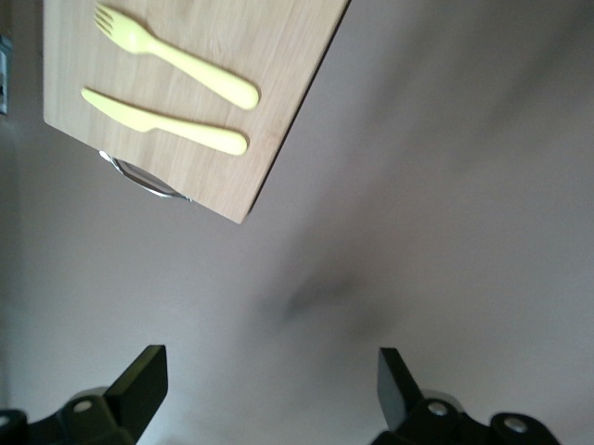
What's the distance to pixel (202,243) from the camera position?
approx. 43.6 centimeters
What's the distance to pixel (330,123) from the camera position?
approx. 33.0 centimeters
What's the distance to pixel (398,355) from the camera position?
approx. 15.7 centimeters
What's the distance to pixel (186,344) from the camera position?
approx. 55.0 centimeters
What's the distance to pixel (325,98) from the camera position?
approx. 31.9 centimeters
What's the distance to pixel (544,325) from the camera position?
approx. 39.6 centimeters
